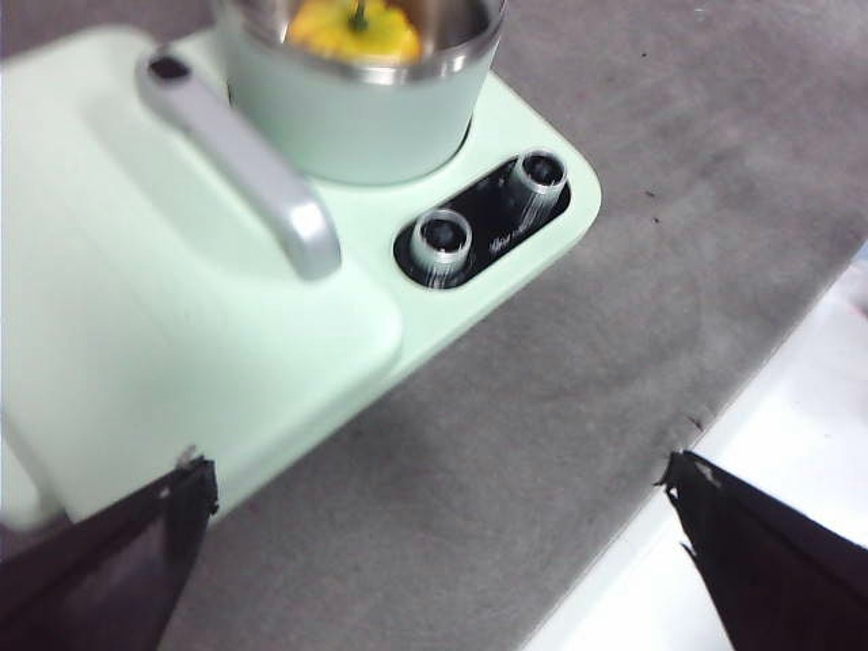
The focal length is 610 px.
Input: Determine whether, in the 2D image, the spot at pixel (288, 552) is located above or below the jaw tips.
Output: below
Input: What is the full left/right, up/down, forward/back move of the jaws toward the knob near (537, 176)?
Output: right 5.7 centimetres; up 2.4 centimetres; forward 28.5 centimetres
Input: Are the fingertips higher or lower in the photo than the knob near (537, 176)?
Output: lower
